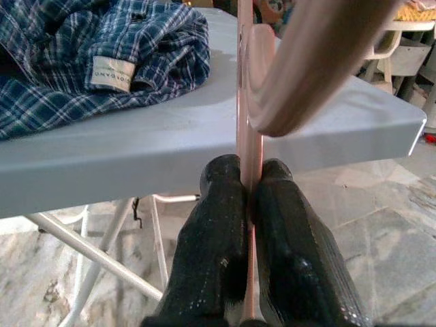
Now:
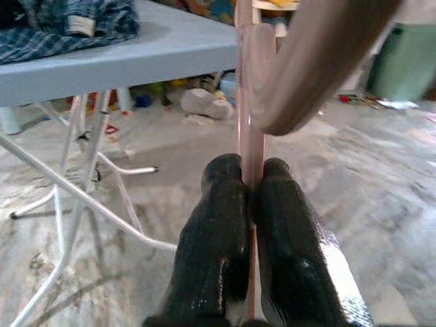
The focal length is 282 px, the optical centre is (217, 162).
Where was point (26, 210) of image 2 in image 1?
[54, 225]
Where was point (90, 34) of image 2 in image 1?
[126, 88]
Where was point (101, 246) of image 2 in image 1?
[122, 288]
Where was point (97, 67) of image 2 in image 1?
[121, 164]
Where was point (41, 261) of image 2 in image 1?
[56, 294]
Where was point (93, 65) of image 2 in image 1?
[115, 161]
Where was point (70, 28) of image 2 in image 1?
[93, 80]
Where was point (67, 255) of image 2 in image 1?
[79, 310]
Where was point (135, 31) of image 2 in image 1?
[202, 78]
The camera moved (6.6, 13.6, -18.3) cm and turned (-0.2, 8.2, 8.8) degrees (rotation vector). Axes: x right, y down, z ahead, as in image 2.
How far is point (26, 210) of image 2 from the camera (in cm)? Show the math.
Match in image 1: (54, 225)
Lens distortion: small
Corrected for the turn = (54, 225) rotated by (0.2, -8.2, -8.8) degrees = (8, 260)
Disparity in y = 260 − 210 = 50 px
Pixels from centre = 260 − 162 = 98 px
Depth = (focal length × move down − pixels from centre × move ahead) / disparity = (282 × 13.6 − 98 × (-18.3)) / 50 = (3835.2 − (-1793.4)) / 50 = 5628.6 / 50 = 112.6 cm
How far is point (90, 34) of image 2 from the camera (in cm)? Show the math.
Match in image 1: (126, 88)
Lens distortion: small
Corrected for the turn = (126, 88) rotated by (0.2, -8.2, -8.8) degrees = (68, 101)
Disparity in y = 101 − 34 = 67 px
Pixels from centre = 101 − 162 = -61 px
Depth = (focal length × move down − pixels from centre × move ahead) / disparity = (282 × 13.6 − (-61) × (-18.3)) / 67 = (3835.2 − 1116.3) / 67 = 2718.9 / 67 = 40.6 cm
